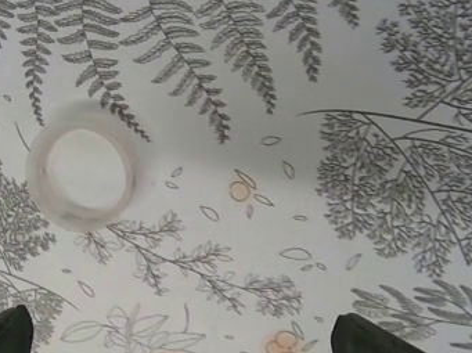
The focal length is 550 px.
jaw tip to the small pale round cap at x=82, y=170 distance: 0.09 m.
